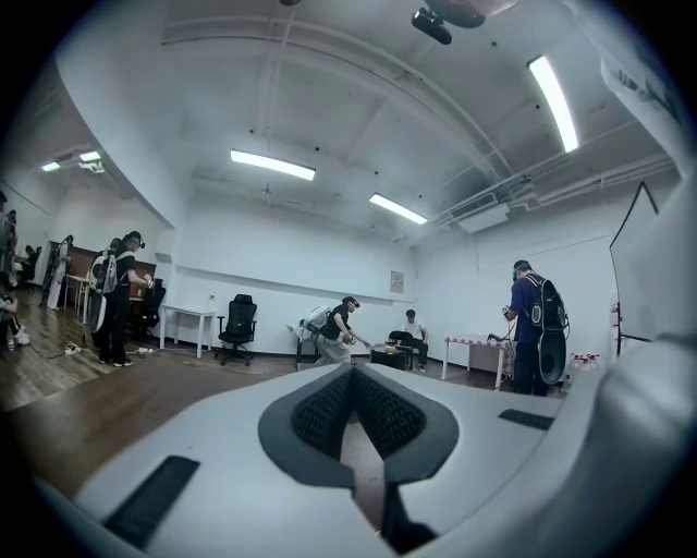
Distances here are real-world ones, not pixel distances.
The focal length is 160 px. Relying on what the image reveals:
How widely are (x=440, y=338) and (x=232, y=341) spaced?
4.84 m

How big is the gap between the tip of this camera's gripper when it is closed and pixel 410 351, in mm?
3575

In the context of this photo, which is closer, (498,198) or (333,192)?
(498,198)

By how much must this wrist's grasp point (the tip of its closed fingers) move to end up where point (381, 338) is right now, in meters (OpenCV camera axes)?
(0.824, 1.563, 4.445)

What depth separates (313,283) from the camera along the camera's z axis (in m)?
3.91

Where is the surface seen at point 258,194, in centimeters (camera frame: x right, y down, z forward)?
(-222.1, -207.1, 335.7)

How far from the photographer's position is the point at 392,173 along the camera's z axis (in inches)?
116.01

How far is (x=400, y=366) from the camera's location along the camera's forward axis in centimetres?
265.2

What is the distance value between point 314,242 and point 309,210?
0.84 m

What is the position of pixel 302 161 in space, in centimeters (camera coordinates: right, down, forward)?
(-98.1, -234.6, 275.2)

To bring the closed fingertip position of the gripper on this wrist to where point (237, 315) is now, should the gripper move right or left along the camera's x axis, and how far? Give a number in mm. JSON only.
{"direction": "left", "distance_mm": 2326}

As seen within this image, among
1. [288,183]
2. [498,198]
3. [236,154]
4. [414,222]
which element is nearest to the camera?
[236,154]

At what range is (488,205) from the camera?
2560mm

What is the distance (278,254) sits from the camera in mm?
3638

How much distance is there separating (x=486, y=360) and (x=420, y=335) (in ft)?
5.45

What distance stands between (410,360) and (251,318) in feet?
11.83

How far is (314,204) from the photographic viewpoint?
12.709 ft

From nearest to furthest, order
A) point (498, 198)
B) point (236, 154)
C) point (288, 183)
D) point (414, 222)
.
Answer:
point (236, 154) < point (498, 198) < point (288, 183) < point (414, 222)

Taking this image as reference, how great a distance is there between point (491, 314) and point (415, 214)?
9.165 feet

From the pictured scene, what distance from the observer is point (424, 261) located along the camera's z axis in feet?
16.67

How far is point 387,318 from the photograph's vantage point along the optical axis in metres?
4.71

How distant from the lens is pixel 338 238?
14.224 ft

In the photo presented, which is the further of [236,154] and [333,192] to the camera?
[333,192]

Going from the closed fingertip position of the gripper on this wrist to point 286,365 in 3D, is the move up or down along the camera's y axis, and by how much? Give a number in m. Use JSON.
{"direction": "down", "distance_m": 1.610}

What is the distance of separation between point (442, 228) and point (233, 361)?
6066 mm

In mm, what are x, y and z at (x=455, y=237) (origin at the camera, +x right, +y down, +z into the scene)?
(2888, -1257, 4128)

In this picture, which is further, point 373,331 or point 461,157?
point 373,331
